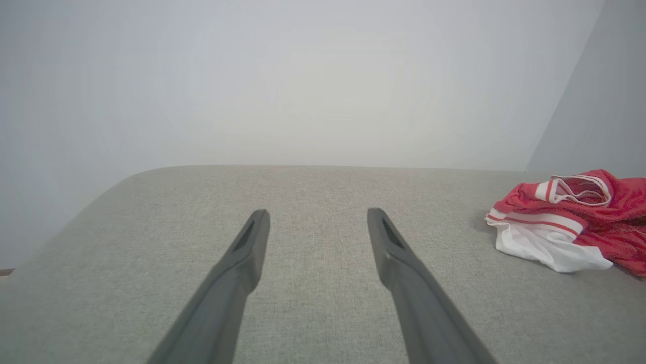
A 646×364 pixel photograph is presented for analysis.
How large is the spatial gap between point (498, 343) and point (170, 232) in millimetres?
352

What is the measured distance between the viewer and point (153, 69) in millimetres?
510

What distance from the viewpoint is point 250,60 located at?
51.2 cm

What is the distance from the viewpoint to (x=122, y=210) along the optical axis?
0.343 m

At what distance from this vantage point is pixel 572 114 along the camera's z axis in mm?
641

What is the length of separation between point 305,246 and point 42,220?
800mm

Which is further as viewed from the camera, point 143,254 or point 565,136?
point 565,136

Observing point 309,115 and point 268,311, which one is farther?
point 309,115

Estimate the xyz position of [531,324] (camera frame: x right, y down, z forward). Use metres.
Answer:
(0.186, 0.132, 0.210)

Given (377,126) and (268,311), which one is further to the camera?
(377,126)

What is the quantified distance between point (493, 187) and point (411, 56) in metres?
0.315

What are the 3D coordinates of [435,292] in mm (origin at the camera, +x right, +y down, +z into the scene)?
(29, 30, 63)

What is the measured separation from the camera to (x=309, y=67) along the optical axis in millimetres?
526

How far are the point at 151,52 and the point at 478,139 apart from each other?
792mm

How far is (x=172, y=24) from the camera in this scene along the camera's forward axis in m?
0.465

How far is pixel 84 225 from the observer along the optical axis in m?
0.320

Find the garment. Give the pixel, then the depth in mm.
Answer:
(571, 222), 256 mm

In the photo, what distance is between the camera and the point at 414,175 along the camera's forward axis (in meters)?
0.434
